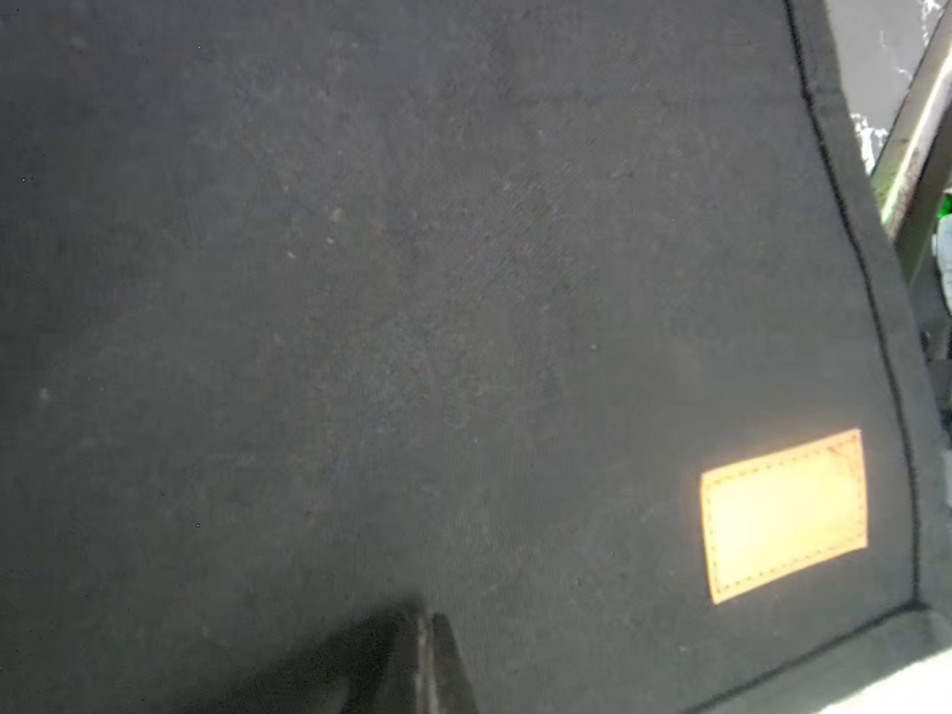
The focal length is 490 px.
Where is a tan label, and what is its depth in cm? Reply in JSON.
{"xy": [787, 502], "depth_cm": 12.4}
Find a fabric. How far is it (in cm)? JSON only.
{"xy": [289, 276], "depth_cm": 8.6}
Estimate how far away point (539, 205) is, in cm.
10.3
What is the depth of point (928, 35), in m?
0.184
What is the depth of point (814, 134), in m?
0.132
